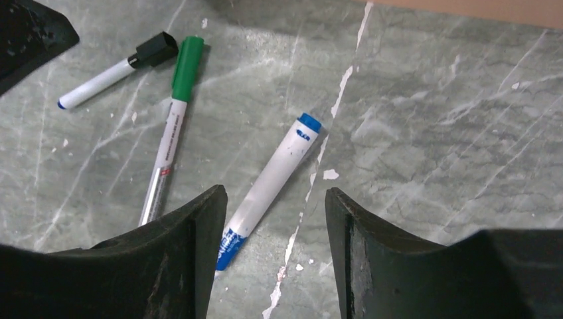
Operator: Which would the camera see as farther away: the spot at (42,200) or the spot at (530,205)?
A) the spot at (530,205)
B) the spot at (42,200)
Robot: B) the spot at (42,200)
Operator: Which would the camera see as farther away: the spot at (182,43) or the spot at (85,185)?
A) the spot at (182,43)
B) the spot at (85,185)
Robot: B) the spot at (85,185)
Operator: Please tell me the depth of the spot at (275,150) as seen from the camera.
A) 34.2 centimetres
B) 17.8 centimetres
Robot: B) 17.8 centimetres
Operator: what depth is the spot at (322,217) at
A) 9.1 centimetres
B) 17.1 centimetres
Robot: B) 17.1 centimetres
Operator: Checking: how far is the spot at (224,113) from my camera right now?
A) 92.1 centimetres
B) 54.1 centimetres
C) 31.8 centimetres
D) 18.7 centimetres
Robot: D) 18.7 centimetres
